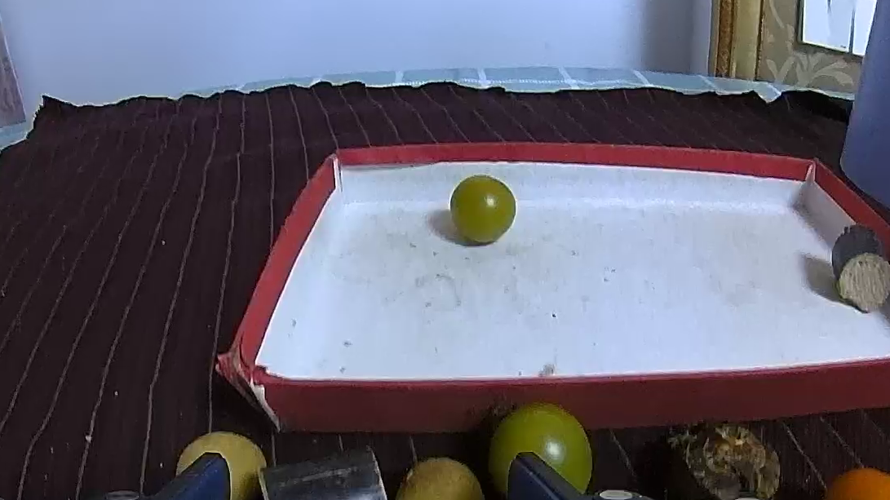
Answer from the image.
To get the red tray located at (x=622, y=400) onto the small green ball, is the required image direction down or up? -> Up.
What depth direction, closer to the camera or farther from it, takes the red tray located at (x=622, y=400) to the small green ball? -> Farther.
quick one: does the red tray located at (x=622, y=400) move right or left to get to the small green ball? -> Left.
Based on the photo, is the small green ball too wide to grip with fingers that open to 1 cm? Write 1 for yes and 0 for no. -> 1
